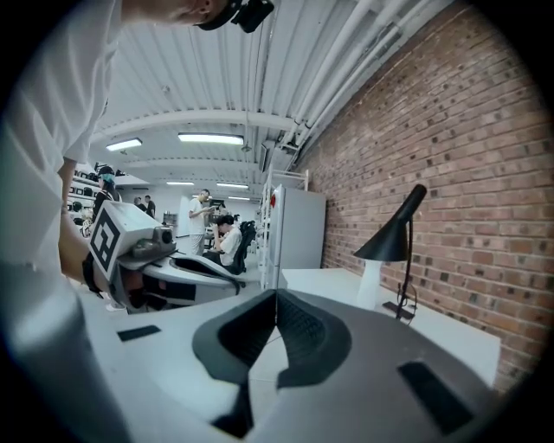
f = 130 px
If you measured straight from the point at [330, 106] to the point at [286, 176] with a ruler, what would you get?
About 1.11 metres
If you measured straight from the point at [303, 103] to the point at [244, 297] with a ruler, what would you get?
About 1.85 metres
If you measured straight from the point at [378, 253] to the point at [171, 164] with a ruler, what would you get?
About 5.00 metres
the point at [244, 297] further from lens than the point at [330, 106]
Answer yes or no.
No
